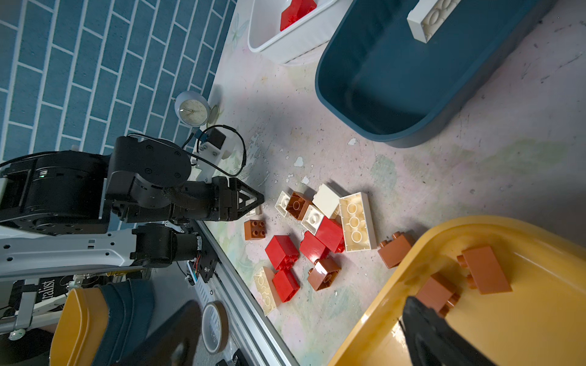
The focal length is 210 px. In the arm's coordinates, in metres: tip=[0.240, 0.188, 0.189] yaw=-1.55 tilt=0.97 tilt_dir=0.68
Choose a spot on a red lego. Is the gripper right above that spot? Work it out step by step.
Red lego: at (281, 250)
Where the gripper would land: (382, 280)
Offset right in the image ≈ -0.162 m
Offset up in the image ≈ 0.019 m
Image right, in the arm's axes = (cos(yaw), sin(yaw)) = (cos(-1.55), sin(-1.55)) = (0.021, -1.000)
Image up, in the arm's axes = (-sin(yaw), cos(yaw)) = (1.000, 0.021)
Move = offset right × image right + offset up × image up = -0.162 × (0.021, -1.000) + 0.019 × (1.000, 0.021) = (0.016, 0.162) m
New position = tip + move = (0.240, 0.188) + (0.016, 0.162) = (0.256, 0.350) m
Distance to move = √(0.016² + 0.162²) = 0.163 m
Lined up (within 0.02 m)? 0.163 ≥ 0.02, so no
